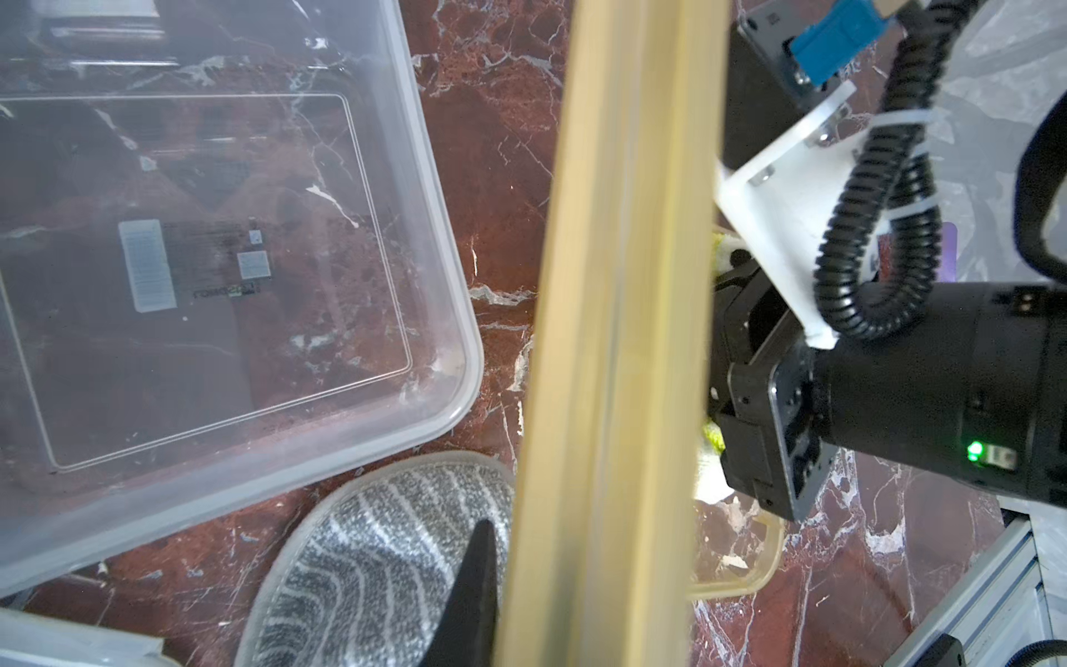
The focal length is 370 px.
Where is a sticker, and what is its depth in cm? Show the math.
Location: (139, 232)
Edges: (138, 220), (156, 310)
Apparent size = √((156 - 138)² + (310 - 220)²) = 92 px
Physical size ≈ 3.6 cm
Depth = focal length × physical size / apparent size = 370 × 3.6 / 92 = 14.5 cm
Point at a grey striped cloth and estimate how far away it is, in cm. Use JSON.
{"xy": [357, 585], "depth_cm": 15.4}
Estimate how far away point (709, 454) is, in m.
0.15
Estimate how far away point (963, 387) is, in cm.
9.9
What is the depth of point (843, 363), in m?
0.12
